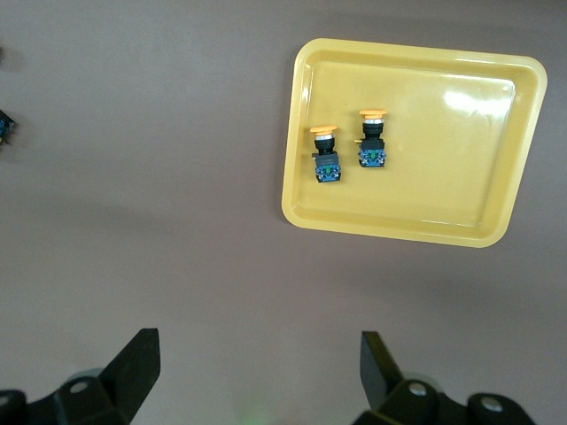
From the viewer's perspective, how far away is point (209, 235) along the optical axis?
22.34 inches

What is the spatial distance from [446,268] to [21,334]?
784 millimetres

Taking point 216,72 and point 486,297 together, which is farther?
point 486,297

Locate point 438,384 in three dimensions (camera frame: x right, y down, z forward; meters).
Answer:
(0.273, 0.305, 0.606)

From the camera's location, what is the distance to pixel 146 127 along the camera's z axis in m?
0.529

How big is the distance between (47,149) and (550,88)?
0.761 meters

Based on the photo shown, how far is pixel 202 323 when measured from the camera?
2.009 feet

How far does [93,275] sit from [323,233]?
1.356ft

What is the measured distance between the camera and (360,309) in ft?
1.905

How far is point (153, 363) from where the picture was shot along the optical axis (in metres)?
0.145

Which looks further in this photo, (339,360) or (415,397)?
(339,360)

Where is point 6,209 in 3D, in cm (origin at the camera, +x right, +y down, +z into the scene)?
(-48.0, -0.8, 58.4)

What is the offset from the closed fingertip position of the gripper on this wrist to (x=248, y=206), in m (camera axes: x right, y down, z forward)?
(-0.049, -0.071, 0.387)

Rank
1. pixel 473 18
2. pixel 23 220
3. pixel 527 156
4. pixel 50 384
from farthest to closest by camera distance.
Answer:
pixel 50 384 > pixel 23 220 > pixel 527 156 > pixel 473 18

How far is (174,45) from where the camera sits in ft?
1.625

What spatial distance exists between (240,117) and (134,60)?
0.177 metres

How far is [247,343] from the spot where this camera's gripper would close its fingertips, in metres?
0.488

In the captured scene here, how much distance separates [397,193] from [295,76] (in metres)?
0.230

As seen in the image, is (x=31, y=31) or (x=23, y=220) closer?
(x=31, y=31)

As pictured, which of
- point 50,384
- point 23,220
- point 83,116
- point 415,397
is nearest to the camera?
point 415,397

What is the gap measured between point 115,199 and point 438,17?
1.821 feet

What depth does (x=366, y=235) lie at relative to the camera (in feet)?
1.795

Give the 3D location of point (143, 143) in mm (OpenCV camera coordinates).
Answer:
(-223, -110, 536)

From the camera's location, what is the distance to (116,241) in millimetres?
583

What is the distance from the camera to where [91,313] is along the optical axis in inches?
24.62

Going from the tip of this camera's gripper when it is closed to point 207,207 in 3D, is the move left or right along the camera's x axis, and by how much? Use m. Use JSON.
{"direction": "left", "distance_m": 0.115}

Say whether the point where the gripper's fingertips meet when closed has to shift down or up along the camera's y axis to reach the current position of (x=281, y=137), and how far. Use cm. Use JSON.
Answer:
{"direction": "up", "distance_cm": 17.5}
